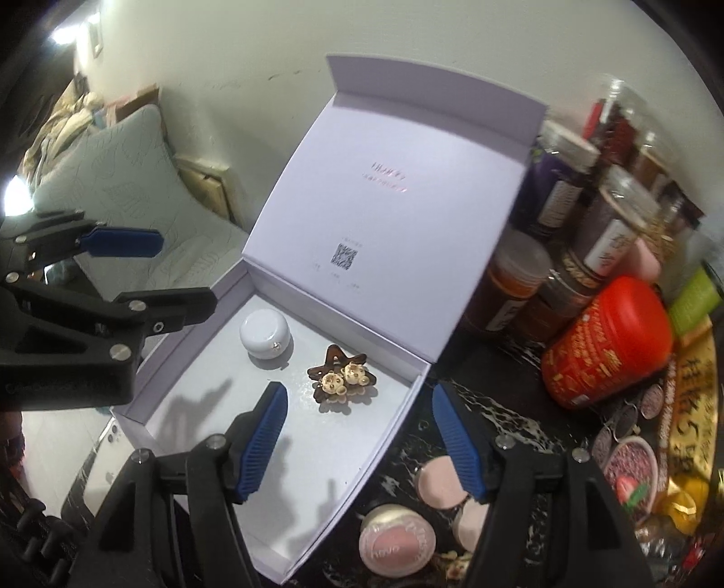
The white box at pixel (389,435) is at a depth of 7.7 in.
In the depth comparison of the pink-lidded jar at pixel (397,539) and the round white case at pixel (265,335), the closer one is the pink-lidded jar.
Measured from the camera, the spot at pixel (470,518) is 7.3 in away.
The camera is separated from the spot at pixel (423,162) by 8.7 in.
